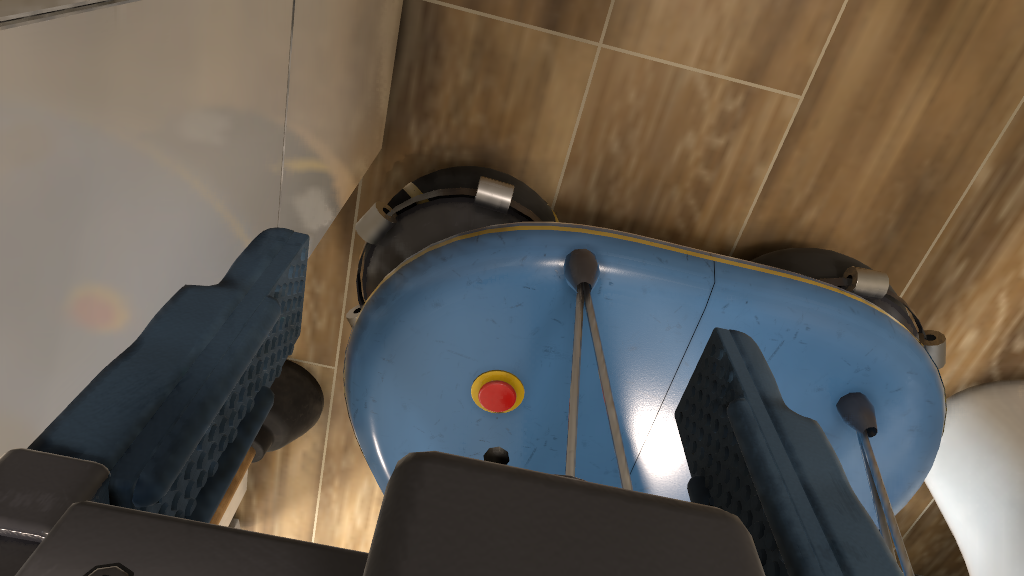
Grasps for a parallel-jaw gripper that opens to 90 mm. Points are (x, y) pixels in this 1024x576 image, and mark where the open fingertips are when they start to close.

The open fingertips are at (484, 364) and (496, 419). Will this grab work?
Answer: Yes

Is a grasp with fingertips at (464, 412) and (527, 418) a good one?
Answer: No

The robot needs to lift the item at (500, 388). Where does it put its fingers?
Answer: [[466, 389], [530, 394]]

